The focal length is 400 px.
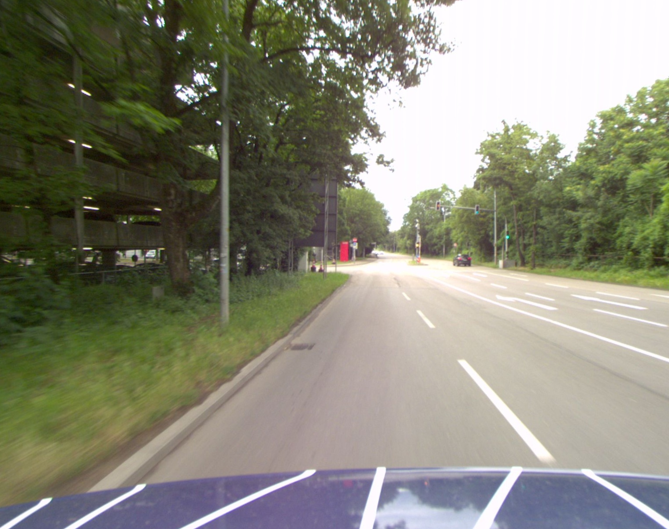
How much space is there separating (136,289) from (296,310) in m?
12.7

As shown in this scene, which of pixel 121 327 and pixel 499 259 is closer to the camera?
pixel 121 327

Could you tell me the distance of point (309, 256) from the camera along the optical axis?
31.2m

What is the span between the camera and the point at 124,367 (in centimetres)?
589

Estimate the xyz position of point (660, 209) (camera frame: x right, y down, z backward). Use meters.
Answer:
(19.18, -3.23, -21.29)

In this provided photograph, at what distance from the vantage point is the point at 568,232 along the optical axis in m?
29.8

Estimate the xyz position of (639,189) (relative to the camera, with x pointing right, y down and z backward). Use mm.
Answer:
(18465, -4548, -22099)

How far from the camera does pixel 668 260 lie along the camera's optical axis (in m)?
20.3

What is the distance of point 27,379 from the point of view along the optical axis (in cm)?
551

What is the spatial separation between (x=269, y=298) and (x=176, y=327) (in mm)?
5191

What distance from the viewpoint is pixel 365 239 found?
76224mm

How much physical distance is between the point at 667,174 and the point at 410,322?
23612mm

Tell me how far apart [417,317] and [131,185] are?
1931cm

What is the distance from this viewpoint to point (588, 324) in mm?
8389

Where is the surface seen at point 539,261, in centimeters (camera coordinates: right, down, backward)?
(1989, -25, -3637)

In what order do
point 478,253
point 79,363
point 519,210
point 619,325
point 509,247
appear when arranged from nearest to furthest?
point 79,363, point 619,325, point 519,210, point 509,247, point 478,253

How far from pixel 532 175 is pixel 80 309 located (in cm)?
3550

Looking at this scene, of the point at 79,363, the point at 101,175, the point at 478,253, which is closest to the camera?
the point at 79,363

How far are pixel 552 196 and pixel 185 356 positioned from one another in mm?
36656

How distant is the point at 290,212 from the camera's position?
53.3 ft

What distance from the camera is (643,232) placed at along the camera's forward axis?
824 inches

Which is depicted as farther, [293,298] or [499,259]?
[499,259]

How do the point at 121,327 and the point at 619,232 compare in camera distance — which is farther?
the point at 619,232
